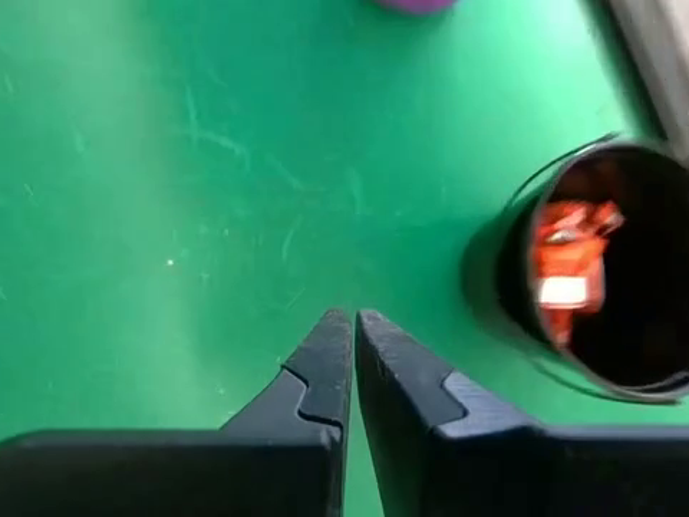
depth reading for pixel x=91, y=395: 0.31 m
viewer distance to pixel x=327, y=306: 0.35 m
lens-to-pixel x=530, y=55 distance: 0.41 m
pixel x=538, y=178 depth (from camera): 0.40 m
pixel x=612, y=88 distance from viewpoint: 0.42 m
pixel x=521, y=407 depth from viewpoint: 0.37 m
pixel x=327, y=306 ↔ pixel x=538, y=178 distance: 0.21 m
depth to pixel x=26, y=132: 0.31 m
